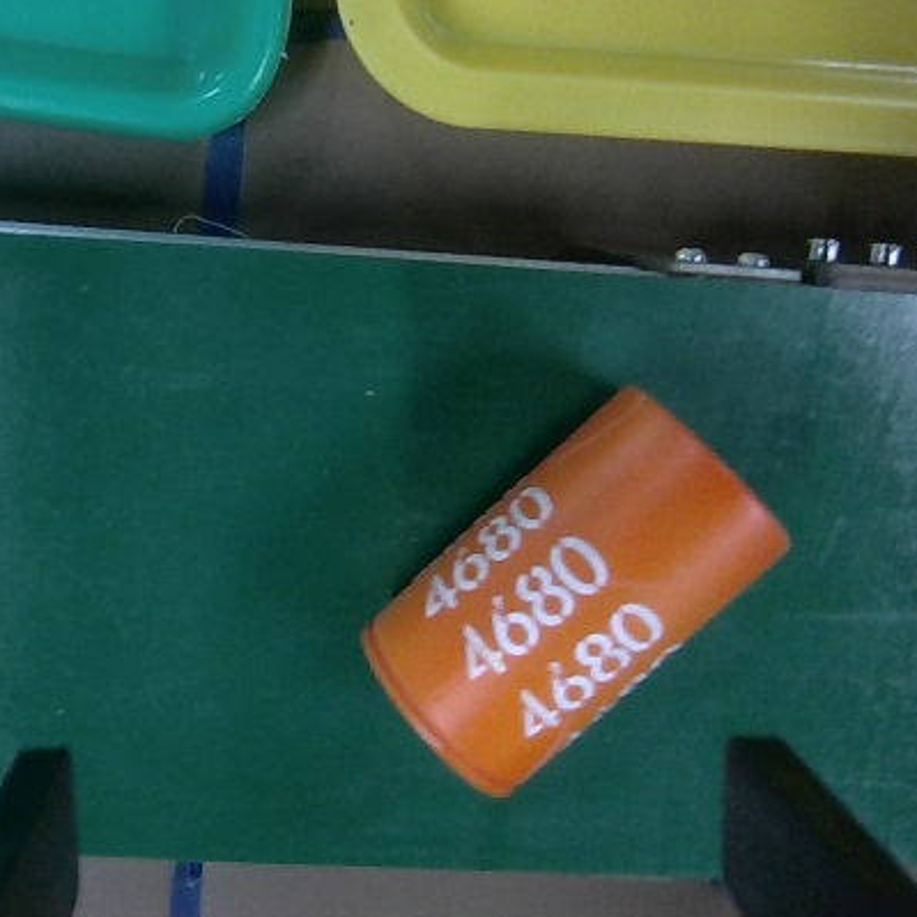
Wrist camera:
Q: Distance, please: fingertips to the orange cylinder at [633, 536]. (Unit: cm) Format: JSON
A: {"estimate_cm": 7.8}
